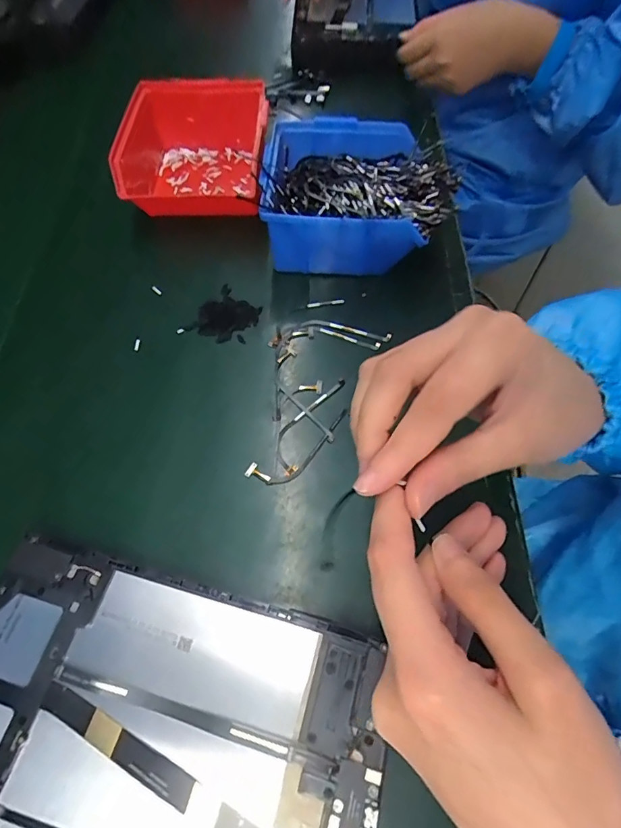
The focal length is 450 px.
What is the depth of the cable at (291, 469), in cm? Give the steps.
Edges: (346, 409), (270, 486)
Physical size: about 7.7 cm
Size in pixels = sqrt((346 - 270)^2 + (486 - 409)^2) = 108 px
Depth = focal length * physical size / size in pixels = 450 * 7.7 / 108 = 32.1 cm
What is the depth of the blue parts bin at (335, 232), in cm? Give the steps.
Edges: (269, 237), (427, 238)
Physical size: about 13.8 cm
Size in pixels = sqrt((427 - 269)^2 + (238 - 237)^2) = 158 px
Depth = focal length * physical size / size in pixels = 450 * 13.8 / 158 = 39.3 cm
